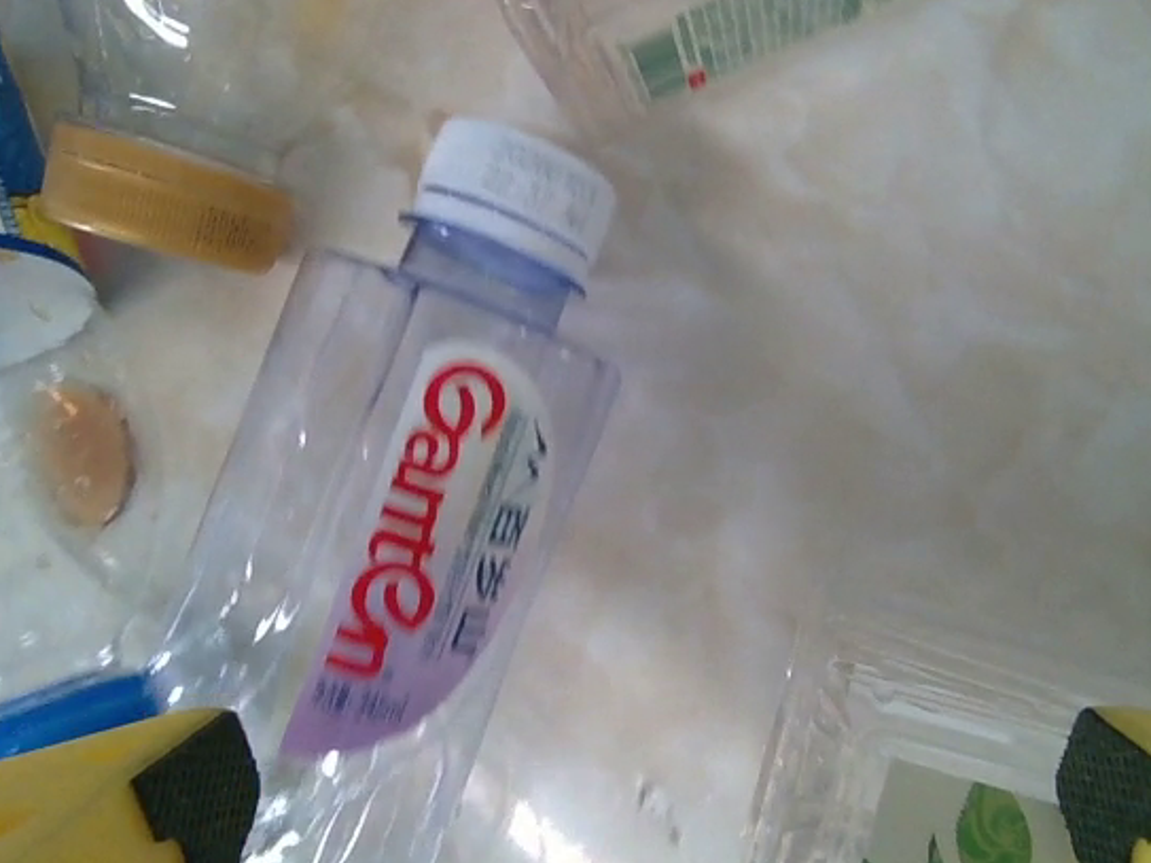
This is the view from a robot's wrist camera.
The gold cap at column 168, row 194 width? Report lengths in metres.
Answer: 0.019 metres
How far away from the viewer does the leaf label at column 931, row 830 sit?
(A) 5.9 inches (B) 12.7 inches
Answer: (A) 5.9 inches
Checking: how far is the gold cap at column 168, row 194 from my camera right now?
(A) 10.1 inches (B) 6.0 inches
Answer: (B) 6.0 inches
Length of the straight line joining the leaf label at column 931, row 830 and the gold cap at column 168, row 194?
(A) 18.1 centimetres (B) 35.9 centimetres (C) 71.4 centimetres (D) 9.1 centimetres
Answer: (A) 18.1 centimetres
